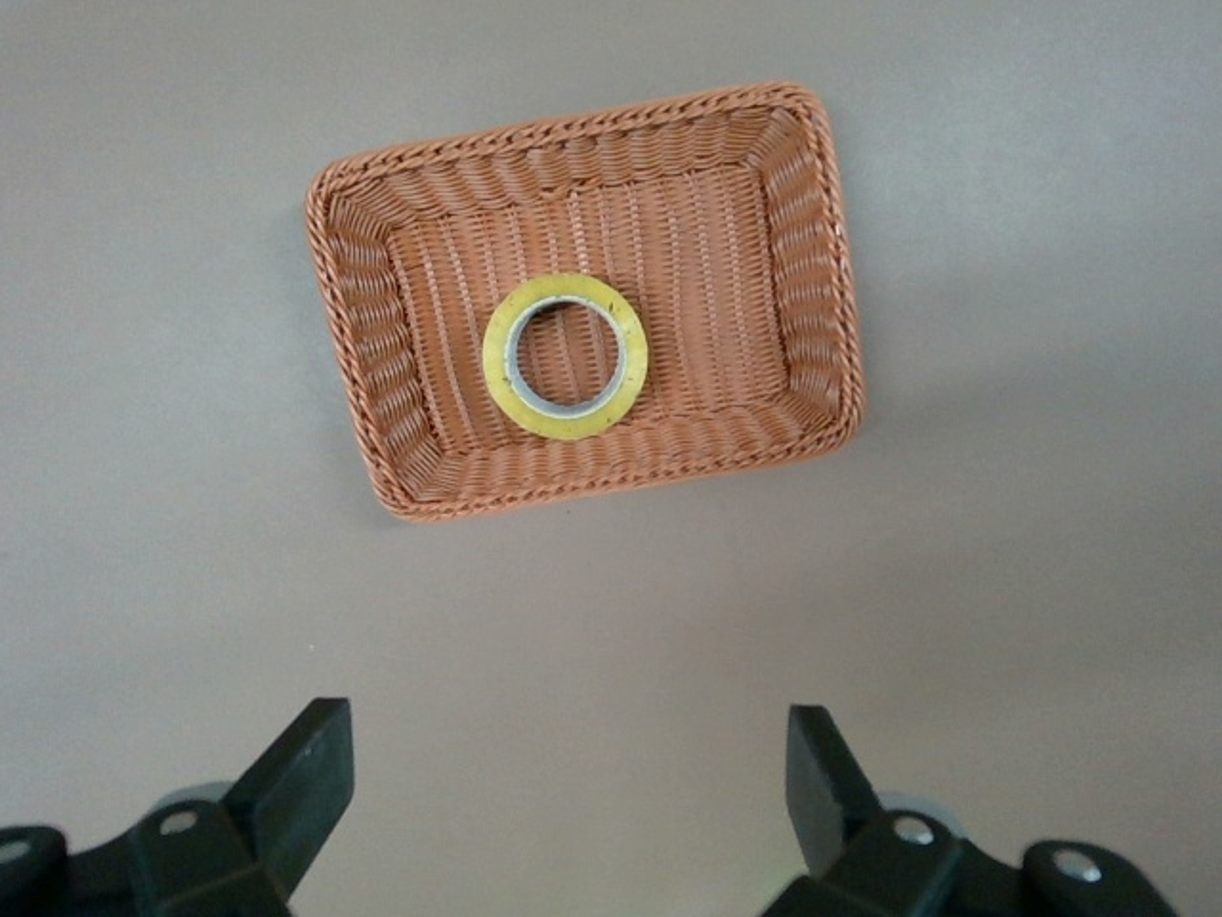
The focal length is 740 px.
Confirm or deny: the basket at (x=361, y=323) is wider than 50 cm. No.
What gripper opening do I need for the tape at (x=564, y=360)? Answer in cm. 11.1 cm or so.
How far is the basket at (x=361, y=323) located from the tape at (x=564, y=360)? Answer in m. About 0.145 m.
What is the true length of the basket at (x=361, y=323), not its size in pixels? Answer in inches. Roughly 13.6 in at its longest.
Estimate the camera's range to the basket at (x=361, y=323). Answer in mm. The camera is 507 mm from the basket at (x=361, y=323).
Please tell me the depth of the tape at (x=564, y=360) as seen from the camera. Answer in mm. The camera is 554 mm from the tape at (x=564, y=360).
